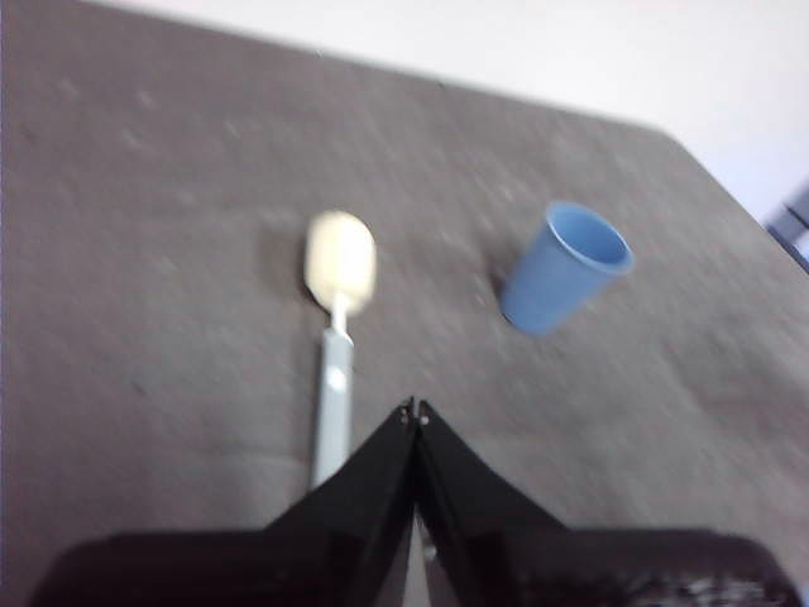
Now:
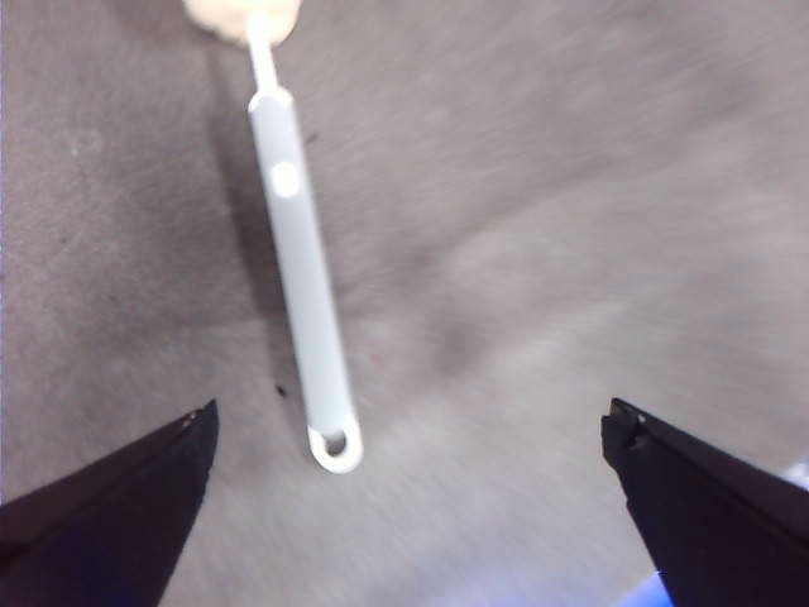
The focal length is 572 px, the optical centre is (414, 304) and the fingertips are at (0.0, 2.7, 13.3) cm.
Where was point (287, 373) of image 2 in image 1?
[302, 499]
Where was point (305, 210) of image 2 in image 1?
[343, 401]
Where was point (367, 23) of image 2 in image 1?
[400, 319]
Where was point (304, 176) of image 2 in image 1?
[348, 382]
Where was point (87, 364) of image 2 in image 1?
[175, 456]
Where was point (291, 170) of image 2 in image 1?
[341, 376]
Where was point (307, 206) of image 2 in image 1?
[345, 401]
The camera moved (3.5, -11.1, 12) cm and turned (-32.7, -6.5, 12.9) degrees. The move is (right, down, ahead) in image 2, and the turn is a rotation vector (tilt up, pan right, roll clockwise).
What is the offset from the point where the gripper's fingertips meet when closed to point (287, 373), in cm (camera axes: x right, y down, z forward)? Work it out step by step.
In image 1: (302, 499)
Lens distortion: small
Corrected for the turn = (302, 499) rotated by (32.7, 6.5, -12.9) degrees = (379, 177)
Disparity in y = 177 - 373 = -196 px
Pixels from centre = 177 - 304 = -127 px
Depth = (focal length * move down - pixels from centre * move ahead) / disparity = (572 * (-11.1) - (-127) * 12) / (-196) = (-6349.2 - (-1524)) / (-196) = -4825.2 / (-196) = 24.6 cm
Right of the camera = (x - centre x) * depth / focal length = (287 - 414) * 24.6 / 572 = -5.5 cm
Down from the camera = (y - centre y) * depth / focal length = (373 - 304) * 24.6 / 572 = 3.0 cm
Offset = (right, down, depth) - fingertips = (-5.5, 3.0, 24.6) - (0.0, 2.7, 13.3) = (-5.5, 0.3, 11.3) cm
Between the fingers? no
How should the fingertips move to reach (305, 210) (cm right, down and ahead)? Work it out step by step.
In image 1: (343, 401)
Lens distortion: small
Corrected for the turn = (343, 401) rotated by (32.7, 6.5, -12.9) degrees = (393, 71)
Disparity in y = 71 - 210 = -139 px
Pixels from centre = 71 - 304 = -233 px
Depth = (focal length * move down - pixels from centre * move ahead) / disparity = (572 * (-11.1) - (-233) * 12) / (-139) = (-6349.2 - (-2796)) / (-139) = -3553.2 / (-139) = 25.6 cm
Right of the camera = (x - centre x) * depth / focal length = (305 - 414) * 25.6 / 572 = -4.9 cm
Down from the camera = (y - centre y) * depth / focal length = (210 - 304) * 25.6 / 572 = -4.2 cm
Offset = (right, down, depth) - fingertips = (-4.9, -4.2, 25.6) - (0.0, 2.7, 13.3) = (-4.9, -6.9, 12.3) cm
Between the fingers? no
